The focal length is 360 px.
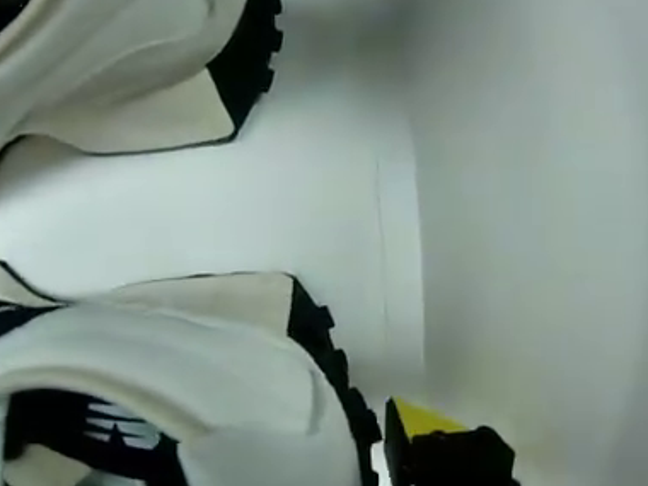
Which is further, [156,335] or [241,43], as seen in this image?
[241,43]

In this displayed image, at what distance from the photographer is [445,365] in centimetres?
13.0

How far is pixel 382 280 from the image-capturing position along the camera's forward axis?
142mm

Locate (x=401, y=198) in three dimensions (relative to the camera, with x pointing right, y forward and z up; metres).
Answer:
(0.031, 0.141, 0.018)

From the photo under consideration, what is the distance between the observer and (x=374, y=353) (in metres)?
0.143

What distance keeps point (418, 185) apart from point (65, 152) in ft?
0.508

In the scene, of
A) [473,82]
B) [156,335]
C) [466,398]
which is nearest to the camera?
[156,335]

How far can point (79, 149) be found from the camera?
0.420 feet

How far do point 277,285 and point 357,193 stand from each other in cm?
4.7

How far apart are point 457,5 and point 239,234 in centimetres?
11.5

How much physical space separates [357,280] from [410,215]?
0.034m

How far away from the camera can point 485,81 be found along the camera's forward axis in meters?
0.090

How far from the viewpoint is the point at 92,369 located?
2.41 inches

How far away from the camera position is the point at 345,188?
0.456 feet

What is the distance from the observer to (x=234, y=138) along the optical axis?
135 mm

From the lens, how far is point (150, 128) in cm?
12.1

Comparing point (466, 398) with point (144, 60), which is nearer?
point (144, 60)

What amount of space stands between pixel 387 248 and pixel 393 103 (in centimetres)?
6.0

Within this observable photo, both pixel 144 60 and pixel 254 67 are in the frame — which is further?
pixel 254 67

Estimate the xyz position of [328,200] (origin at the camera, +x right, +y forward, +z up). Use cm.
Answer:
(0.2, 13.9, 1.7)

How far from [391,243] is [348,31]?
94mm

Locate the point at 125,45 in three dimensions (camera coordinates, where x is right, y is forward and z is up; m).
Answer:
(-0.047, 0.067, 0.048)

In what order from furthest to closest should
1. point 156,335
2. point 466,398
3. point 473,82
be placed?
point 466,398
point 473,82
point 156,335
